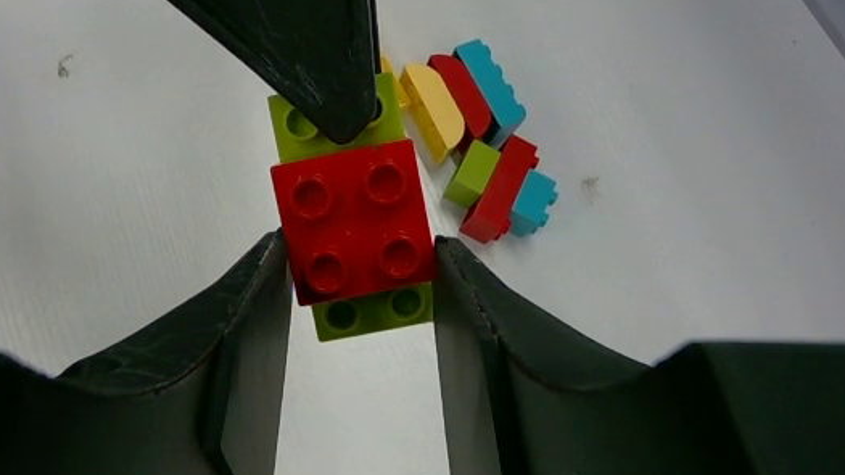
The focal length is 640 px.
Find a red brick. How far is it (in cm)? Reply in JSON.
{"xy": [354, 221], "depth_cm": 13.5}
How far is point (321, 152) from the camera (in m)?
0.147
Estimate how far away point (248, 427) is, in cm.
9.4
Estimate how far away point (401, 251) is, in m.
0.135
